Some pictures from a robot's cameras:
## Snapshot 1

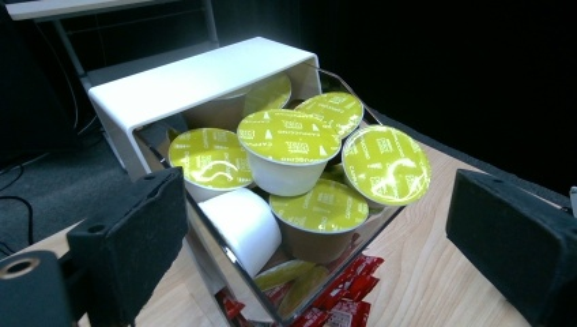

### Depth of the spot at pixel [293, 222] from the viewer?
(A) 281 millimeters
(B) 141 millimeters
B

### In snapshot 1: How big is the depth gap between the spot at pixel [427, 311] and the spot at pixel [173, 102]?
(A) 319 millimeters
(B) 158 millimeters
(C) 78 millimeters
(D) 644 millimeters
B

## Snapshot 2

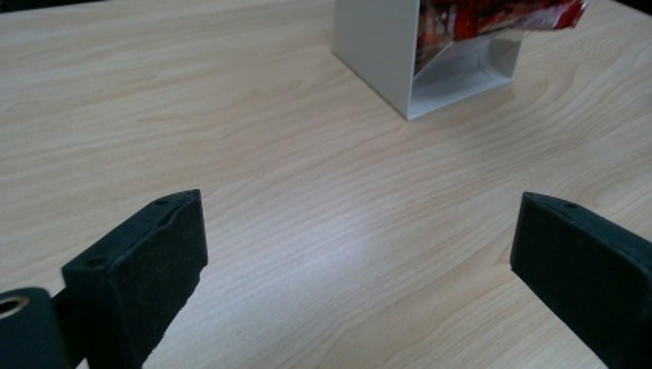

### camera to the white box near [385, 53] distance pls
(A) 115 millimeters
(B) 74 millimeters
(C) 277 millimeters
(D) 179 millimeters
C

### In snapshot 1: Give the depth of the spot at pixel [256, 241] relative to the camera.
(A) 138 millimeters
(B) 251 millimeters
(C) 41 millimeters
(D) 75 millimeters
A

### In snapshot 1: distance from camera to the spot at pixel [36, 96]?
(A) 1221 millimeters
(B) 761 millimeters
A

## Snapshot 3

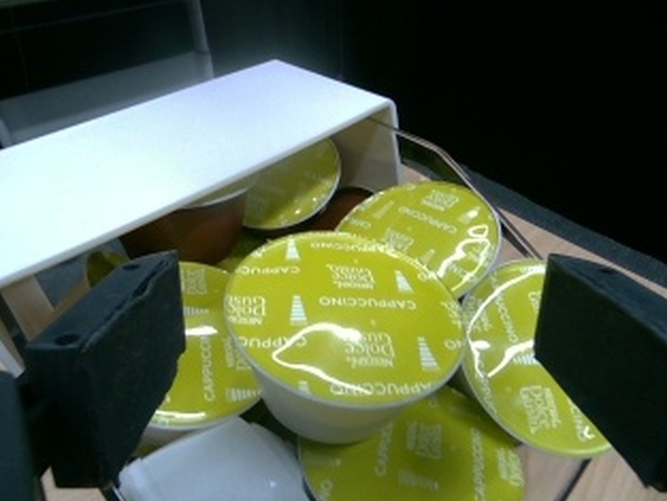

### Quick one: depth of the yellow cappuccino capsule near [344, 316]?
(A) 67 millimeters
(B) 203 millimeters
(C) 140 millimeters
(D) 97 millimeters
D

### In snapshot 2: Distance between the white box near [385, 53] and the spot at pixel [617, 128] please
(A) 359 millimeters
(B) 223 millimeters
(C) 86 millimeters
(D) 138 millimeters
B

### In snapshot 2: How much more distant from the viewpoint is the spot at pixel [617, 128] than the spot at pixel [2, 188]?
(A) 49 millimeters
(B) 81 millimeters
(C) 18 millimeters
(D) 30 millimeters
B

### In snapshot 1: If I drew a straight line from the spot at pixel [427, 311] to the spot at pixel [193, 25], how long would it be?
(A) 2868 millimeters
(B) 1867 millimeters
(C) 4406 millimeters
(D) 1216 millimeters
B

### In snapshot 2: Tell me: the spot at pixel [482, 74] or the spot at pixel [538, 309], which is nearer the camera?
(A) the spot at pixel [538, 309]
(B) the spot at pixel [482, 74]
A

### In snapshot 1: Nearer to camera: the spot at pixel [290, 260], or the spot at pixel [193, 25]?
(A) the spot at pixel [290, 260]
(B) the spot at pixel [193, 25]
A

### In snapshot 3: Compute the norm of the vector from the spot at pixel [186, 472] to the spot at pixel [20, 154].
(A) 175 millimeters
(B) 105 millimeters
B

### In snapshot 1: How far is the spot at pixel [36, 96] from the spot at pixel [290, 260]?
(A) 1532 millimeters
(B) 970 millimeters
A

